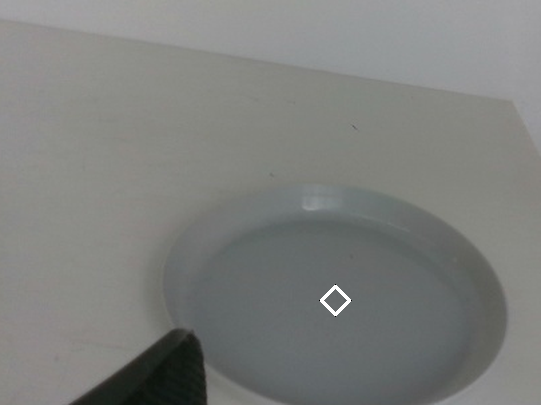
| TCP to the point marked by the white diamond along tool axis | 0.200 meters |
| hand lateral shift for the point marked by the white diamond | left by 0.021 meters |
